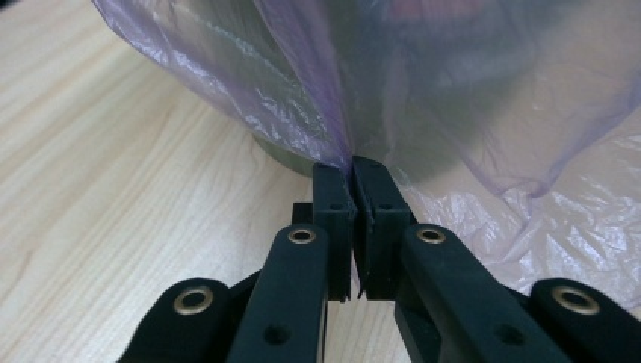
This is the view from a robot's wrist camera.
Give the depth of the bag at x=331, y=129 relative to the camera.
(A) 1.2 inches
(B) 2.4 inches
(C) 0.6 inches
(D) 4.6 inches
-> (D) 4.6 inches
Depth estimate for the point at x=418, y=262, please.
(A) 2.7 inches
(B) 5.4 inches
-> (A) 2.7 inches
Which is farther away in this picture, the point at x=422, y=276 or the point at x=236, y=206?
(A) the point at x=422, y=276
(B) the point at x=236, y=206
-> (B) the point at x=236, y=206
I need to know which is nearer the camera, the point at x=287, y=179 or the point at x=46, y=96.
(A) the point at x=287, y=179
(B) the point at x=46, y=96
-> (A) the point at x=287, y=179
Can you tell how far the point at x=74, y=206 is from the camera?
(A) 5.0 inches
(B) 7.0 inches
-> (B) 7.0 inches
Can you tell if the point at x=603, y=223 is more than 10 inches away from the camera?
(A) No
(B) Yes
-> (A) No
